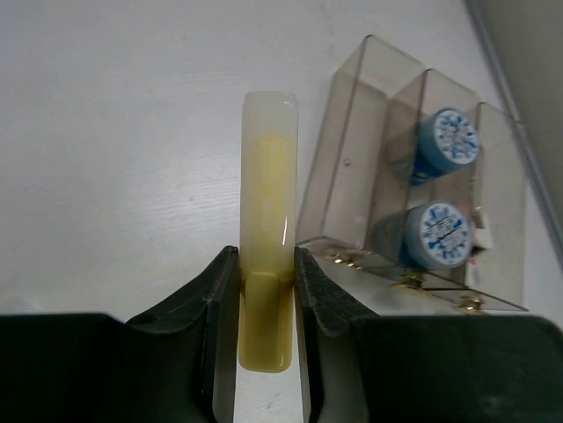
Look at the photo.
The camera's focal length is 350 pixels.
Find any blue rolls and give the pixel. (449, 141)
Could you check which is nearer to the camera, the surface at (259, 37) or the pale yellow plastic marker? pale yellow plastic marker
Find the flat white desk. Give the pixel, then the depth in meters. (113, 132), 0.299 m
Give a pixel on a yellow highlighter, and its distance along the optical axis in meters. (268, 220), 0.138 m
